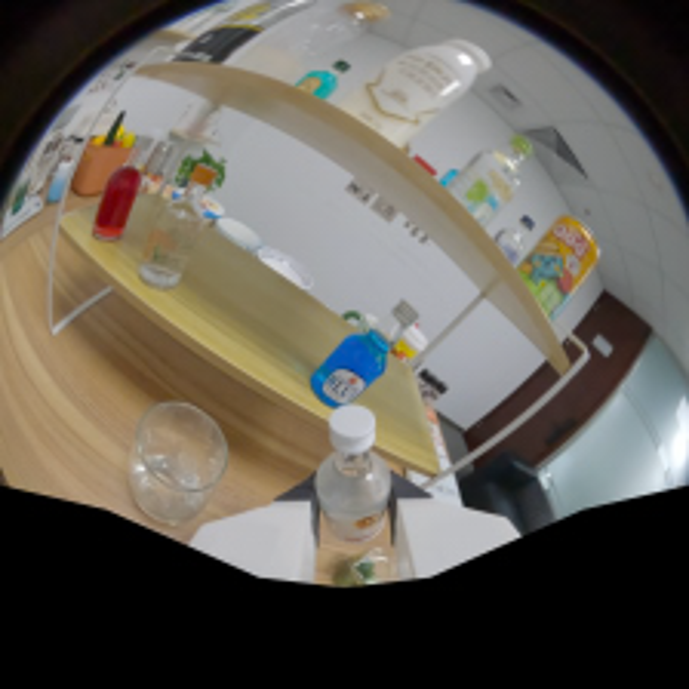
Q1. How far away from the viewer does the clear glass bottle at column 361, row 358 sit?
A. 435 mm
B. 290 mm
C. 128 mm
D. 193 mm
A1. D

